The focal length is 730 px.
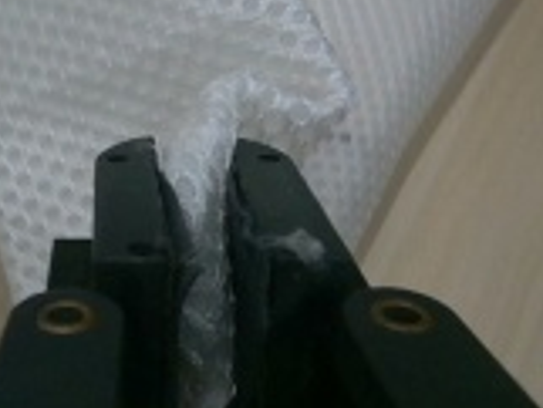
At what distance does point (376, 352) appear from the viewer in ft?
0.222

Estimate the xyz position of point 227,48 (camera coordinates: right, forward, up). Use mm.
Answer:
(-7, 113, 24)

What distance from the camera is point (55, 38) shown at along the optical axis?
126 millimetres

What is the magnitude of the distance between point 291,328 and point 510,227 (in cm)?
14.0

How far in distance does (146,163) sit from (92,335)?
0.033 m

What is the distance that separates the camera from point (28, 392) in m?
0.059

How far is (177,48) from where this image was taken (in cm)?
11.5

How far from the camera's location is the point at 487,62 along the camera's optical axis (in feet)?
0.755

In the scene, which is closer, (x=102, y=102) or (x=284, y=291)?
(x=284, y=291)

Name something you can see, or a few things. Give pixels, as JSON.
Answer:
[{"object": "mesh", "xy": [139, 11]}]

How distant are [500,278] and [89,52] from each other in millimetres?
124

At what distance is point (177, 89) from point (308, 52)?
21mm

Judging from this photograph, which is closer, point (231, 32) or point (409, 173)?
point (231, 32)

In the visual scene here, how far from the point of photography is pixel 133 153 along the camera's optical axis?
0.097m

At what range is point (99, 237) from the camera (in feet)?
0.258

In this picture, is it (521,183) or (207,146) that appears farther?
(521,183)

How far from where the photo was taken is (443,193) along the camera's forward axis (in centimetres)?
20.7

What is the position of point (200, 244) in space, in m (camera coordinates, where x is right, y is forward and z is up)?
(-0.009, 0.094, -0.005)
